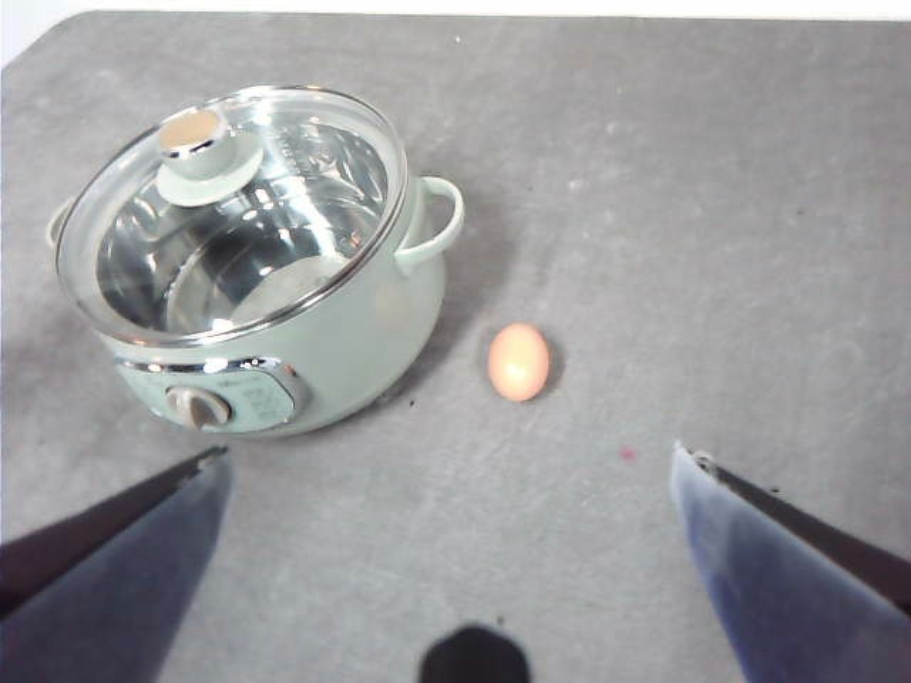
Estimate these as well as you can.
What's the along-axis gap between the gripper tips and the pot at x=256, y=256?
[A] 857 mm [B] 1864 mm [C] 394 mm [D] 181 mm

[C]

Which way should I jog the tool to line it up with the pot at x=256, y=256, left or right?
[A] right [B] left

[B]

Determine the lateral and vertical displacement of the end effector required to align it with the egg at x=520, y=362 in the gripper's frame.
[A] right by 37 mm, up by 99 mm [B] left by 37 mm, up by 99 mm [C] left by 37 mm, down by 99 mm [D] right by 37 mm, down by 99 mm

[D]

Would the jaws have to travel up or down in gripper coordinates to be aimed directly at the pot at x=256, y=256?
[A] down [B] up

[A]

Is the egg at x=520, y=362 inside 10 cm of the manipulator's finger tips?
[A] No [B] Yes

[A]

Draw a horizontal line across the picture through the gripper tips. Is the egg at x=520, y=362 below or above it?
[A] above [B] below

[A]

